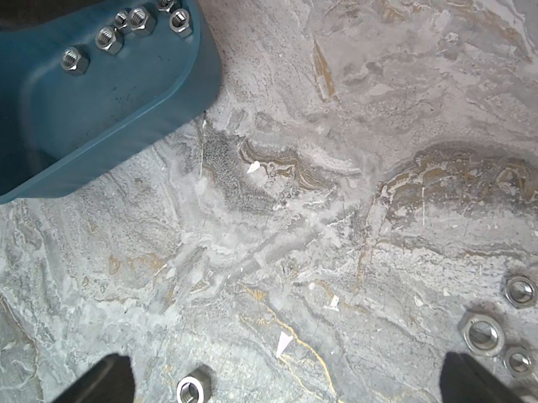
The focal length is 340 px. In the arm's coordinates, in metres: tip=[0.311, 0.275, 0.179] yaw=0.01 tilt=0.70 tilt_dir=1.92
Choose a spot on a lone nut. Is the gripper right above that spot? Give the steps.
Lone nut: pixel (194, 392)
Where the gripper would land: (352, 295)
Offset right in the picture ~ -0.129 m
Offset up in the picture ~ -0.077 m
Picture right, in the arm's axes = (cos(yaw), sin(yaw)) = (cos(0.01), sin(0.01)) = (1.000, 0.010)
Picture up, in the arm's axes = (-sin(yaw), cos(yaw)) = (-0.010, 1.000)
Move = offset right * picture right + offset up * picture up = -0.129 * (1.000, 0.010) + (-0.077) * (-0.010, 1.000) = (-0.128, -0.078) m
Goal = tip + move = (0.311, 0.275) + (-0.128, -0.078) = (0.183, 0.197) m
Distance to move = sqrt((-0.128)**2 + (-0.078)**2) = 0.150 m
Lined up (within 0.02 m)? 0.150 >= 0.02, so no
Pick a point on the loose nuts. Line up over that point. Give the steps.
Loose nuts: pixel (481, 334)
Where the gripper would land: (352, 295)
Offset right in the picture ~ 0.087 m
Offset up in the picture ~ -0.021 m
Picture right, in the arm's axes = (cos(yaw), sin(yaw)) = (cos(0.01), sin(0.01)) = (1.000, 0.010)
Picture up, in the arm's axes = (-sin(yaw), cos(yaw)) = (-0.010, 1.000)
Move = offset right * picture right + offset up * picture up = 0.087 * (1.000, 0.010) + (-0.021) * (-0.010, 1.000) = (0.087, -0.020) m
Goal = tip + move = (0.311, 0.275) + (0.087, -0.020) = (0.398, 0.255) m
Distance to move = sqrt(0.087**2 + (-0.020)**2) = 0.089 m
Lined up to begin with (within 0.02 m)? 0.089 >= 0.02, so no
